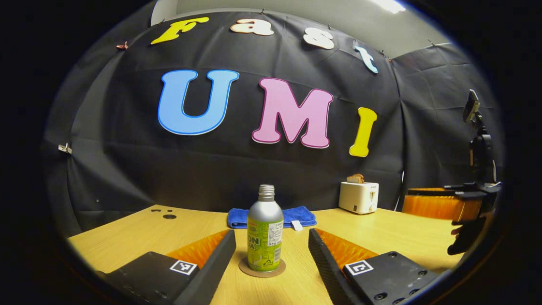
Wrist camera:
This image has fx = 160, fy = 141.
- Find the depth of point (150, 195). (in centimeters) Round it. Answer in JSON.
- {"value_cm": 50}
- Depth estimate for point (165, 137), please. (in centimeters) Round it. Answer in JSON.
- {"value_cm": 51}
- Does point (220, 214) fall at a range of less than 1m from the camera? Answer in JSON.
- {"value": true}
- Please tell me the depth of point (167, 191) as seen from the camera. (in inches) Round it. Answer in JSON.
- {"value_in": 20}
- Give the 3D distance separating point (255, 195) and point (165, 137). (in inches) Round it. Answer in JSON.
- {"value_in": 18}
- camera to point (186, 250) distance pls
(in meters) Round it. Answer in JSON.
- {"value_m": 0.09}
